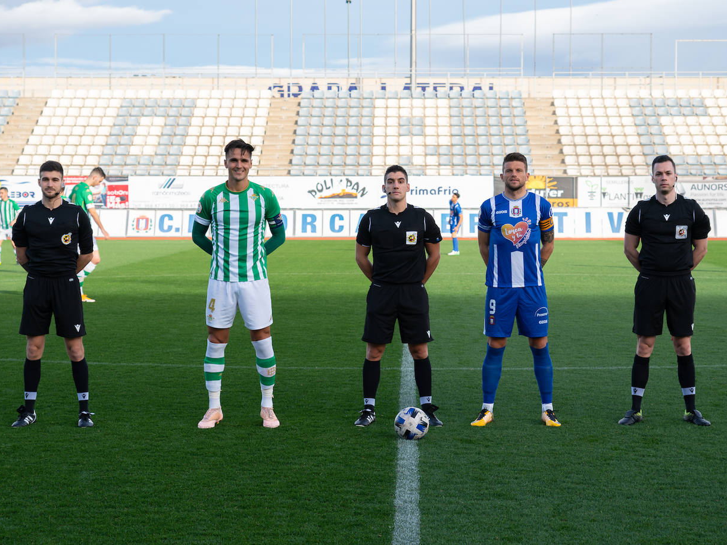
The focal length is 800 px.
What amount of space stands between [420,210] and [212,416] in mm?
2061

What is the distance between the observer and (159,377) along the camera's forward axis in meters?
7.17

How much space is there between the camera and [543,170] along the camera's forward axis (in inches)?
1415

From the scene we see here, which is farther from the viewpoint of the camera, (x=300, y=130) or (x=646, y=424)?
(x=300, y=130)

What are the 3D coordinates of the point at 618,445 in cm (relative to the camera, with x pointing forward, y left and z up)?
(510, -163, -111)

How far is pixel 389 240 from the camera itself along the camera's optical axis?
5592mm

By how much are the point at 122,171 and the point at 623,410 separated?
3373cm

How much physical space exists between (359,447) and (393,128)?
35274mm

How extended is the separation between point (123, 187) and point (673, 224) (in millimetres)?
29092

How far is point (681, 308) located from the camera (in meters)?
5.57

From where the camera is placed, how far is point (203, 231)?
566 cm

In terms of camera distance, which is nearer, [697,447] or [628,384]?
[697,447]

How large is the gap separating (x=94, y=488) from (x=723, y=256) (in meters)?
20.2

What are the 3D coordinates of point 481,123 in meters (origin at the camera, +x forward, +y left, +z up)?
(39.81, -5.87, 7.42)

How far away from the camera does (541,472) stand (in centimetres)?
460

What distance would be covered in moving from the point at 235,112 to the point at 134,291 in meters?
28.7

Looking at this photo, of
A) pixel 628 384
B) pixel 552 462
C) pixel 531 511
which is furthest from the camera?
pixel 628 384

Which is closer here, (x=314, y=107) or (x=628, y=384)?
(x=628, y=384)

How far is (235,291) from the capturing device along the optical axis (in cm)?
551

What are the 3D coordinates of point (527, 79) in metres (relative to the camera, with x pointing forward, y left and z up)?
(48.35, -9.94, 11.69)

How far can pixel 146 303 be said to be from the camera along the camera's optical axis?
39.9 ft

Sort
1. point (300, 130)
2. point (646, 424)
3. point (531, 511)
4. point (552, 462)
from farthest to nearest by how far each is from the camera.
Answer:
point (300, 130)
point (646, 424)
point (552, 462)
point (531, 511)

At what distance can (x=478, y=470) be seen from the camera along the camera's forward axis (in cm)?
464
